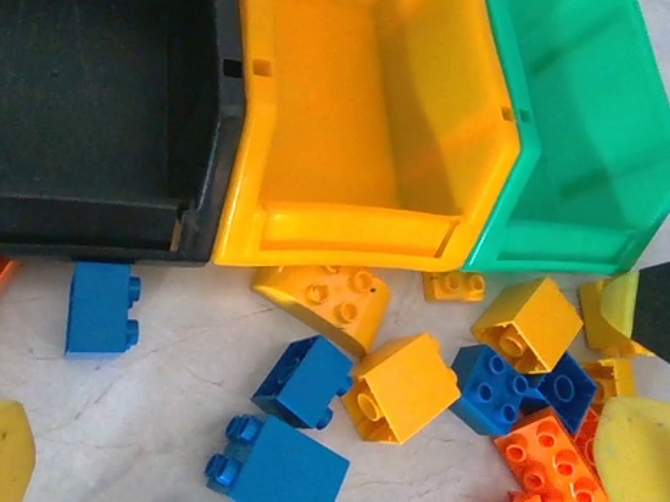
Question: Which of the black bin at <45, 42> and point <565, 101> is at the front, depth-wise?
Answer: The black bin at <45, 42>.

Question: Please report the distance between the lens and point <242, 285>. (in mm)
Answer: 254 millimeters.

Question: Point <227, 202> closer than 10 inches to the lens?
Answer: Yep.

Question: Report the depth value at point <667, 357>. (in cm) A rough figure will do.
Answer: 28 centimeters.

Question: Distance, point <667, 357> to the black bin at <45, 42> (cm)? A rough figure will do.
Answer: 33 centimeters.

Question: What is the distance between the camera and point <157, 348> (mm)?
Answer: 230 millimeters.

